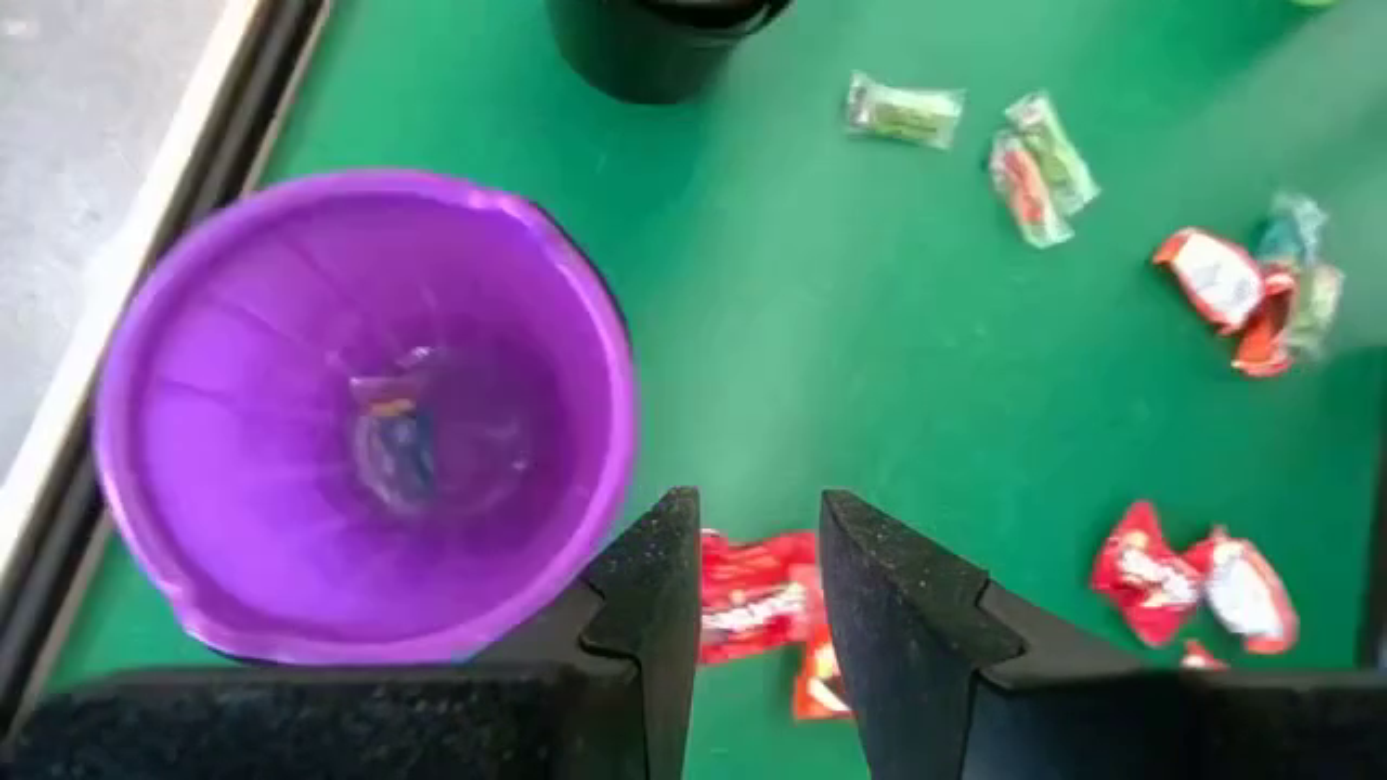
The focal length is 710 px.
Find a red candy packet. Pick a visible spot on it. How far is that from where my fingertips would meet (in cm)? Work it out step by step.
Where the fingertips would meet: pixel (764, 519), depth ≈ 11.0 cm
Red candy packet: pixel (1143, 577), depth ≈ 40.6 cm
Forward = object depth − fingertip depth = 40.6 − 11.0 = 29.6 cm
Right of the fingertips ≈ 24.9 cm
Down from the fingertips ≈ 8.6 cm
Straight-line distance = √(forward² + right² + down²) = √(29.6² + 24.9² + 8.6²) = 39.6 cm
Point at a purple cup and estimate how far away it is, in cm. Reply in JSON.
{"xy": [363, 269], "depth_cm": 28.3}
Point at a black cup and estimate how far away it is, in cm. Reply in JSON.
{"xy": [646, 50], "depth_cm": 33.7}
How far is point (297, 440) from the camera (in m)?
0.315
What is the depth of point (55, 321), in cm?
107.3
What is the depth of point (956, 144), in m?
0.438
